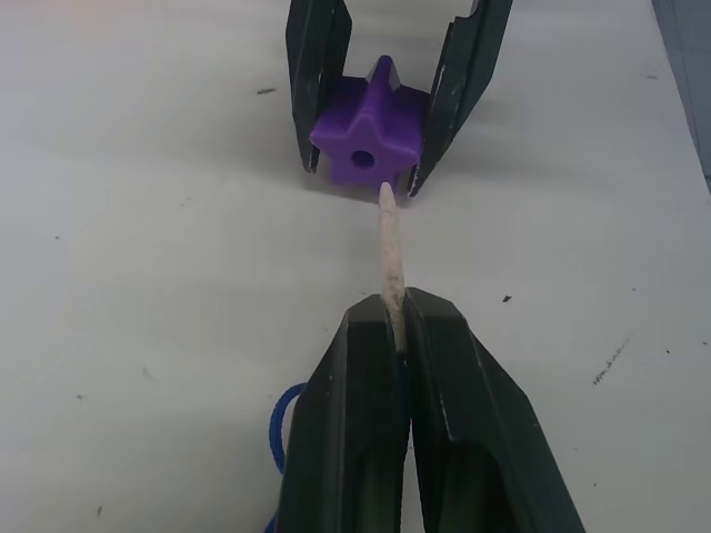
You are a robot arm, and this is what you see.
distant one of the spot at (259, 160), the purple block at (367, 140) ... The spot at (259, 160)
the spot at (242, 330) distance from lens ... 12 centimeters
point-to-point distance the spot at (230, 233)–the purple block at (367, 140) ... 5 centimeters
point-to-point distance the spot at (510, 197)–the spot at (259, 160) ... 9 centimeters
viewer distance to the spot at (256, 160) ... 16 centimeters
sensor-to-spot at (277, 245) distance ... 14 centimeters
